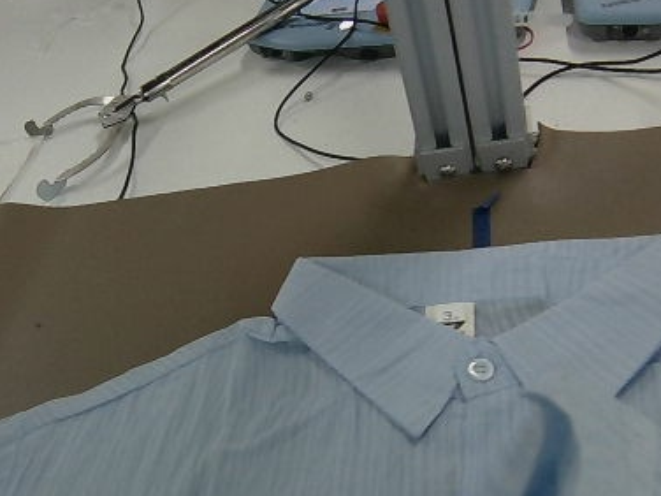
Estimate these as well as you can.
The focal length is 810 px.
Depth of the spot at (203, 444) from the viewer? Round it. 41cm or so.
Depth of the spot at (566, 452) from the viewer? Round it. 35cm or so.
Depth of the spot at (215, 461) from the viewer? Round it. 40cm or so.
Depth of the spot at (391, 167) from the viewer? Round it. 52cm or so.
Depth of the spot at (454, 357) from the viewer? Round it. 41cm or so.
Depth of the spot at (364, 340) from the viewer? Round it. 43cm or so.
